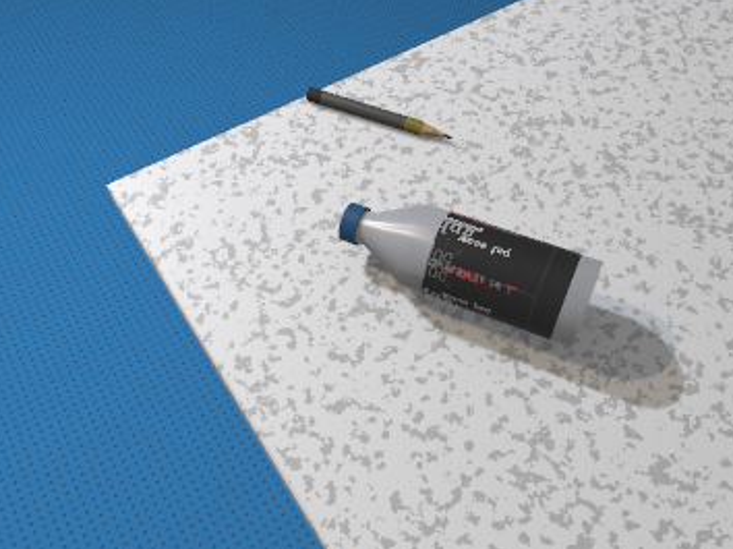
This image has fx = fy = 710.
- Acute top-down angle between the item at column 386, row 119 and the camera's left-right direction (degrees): 26
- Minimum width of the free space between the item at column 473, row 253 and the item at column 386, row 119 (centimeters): 11.5
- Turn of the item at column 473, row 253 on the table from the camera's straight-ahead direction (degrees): 62
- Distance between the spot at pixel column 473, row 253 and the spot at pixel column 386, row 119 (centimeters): 20.8
